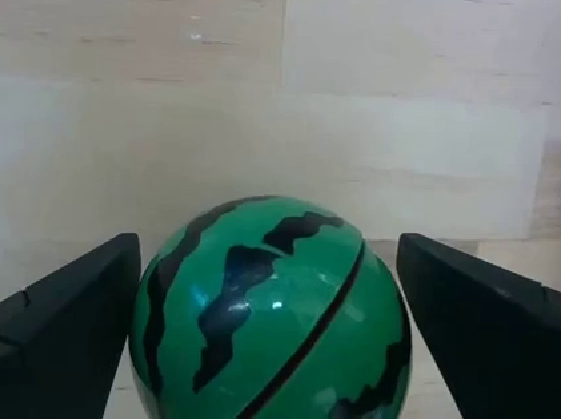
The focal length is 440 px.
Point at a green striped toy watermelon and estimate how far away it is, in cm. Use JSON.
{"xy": [271, 334], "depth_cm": 7.6}
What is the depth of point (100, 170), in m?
0.118
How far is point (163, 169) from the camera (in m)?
0.120
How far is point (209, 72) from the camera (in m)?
0.117
